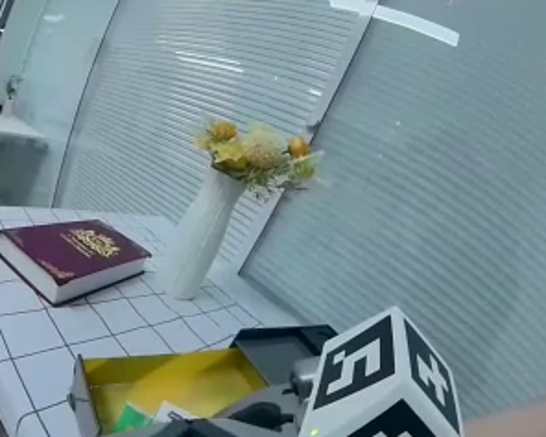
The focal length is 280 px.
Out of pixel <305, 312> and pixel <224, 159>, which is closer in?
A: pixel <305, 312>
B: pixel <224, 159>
B: pixel <224, 159>

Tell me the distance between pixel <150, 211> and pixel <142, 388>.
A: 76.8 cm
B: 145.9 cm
A: 76.8 cm

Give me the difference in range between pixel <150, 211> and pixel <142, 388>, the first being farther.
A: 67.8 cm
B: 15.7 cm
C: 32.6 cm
A: 67.8 cm

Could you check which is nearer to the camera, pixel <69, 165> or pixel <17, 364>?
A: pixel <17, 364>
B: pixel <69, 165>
A: pixel <17, 364>

